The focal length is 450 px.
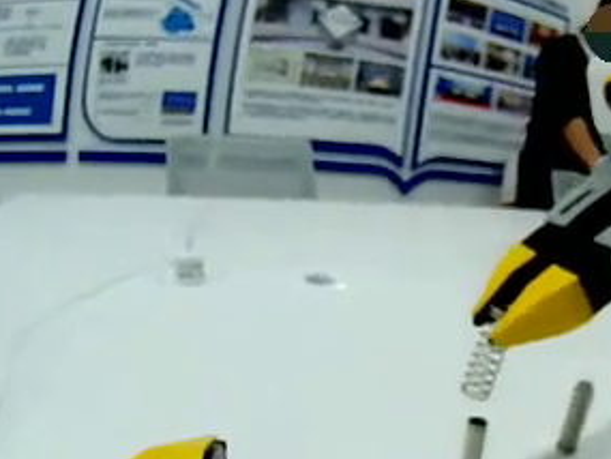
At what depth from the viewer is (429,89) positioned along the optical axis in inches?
91.46

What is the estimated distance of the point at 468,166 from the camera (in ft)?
8.15

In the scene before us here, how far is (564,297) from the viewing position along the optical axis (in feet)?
0.57

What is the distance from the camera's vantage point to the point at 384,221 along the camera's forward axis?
0.98 metres

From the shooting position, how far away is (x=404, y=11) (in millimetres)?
2189

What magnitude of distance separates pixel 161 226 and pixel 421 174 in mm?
1884

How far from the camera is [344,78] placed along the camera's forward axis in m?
2.23

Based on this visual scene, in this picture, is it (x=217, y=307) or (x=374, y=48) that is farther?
(x=374, y=48)

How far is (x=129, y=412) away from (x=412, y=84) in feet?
7.54

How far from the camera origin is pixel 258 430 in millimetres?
301

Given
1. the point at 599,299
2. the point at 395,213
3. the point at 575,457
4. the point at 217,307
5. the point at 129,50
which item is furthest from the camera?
the point at 129,50

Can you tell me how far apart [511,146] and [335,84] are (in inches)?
44.88

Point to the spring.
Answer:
(481, 361)

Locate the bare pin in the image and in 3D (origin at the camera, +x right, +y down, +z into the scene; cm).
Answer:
[472, 457], at (8.4, 12.9, 21.9)

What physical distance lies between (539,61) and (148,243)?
56.53 inches

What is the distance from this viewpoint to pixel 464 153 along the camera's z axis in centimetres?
245.9

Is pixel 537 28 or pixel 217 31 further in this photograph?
pixel 537 28

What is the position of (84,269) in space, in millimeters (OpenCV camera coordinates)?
(-313, 51, 578)

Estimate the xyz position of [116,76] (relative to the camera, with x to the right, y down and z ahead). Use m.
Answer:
(-0.979, -0.707, 2.021)
